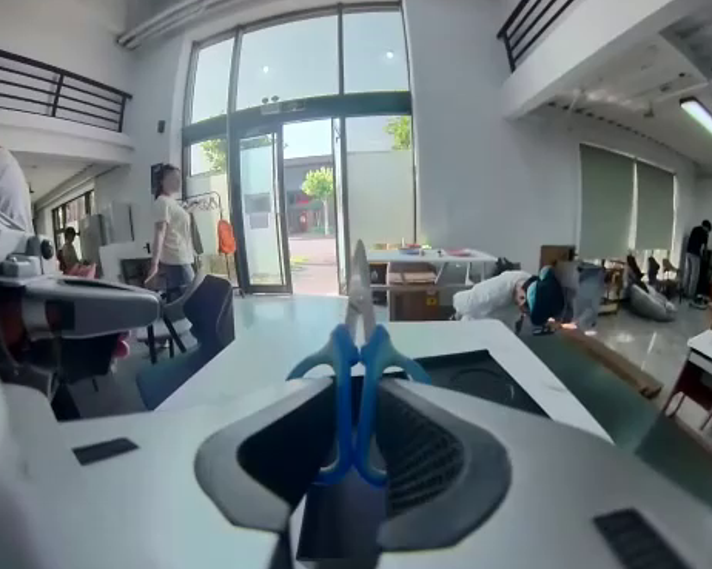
Depth comparison between point x=395, y=77 and point x=238, y=236: which is farther? Point x=238, y=236 sits farther back.
Does point x=174, y=153 appear closer to the camera than point x=427, y=50 in this picture? Answer yes or no. No.
As seen in the photo, which lies farther from the camera: point x=426, y=289 or point x=382, y=90? Point x=382, y=90 is the farther one.
need distance point x=174, y=153 to point x=238, y=236 Around 5.7 feet.
Work out how far point x=369, y=139 is from the camera's viewpoint. About 9.0 feet from the camera.
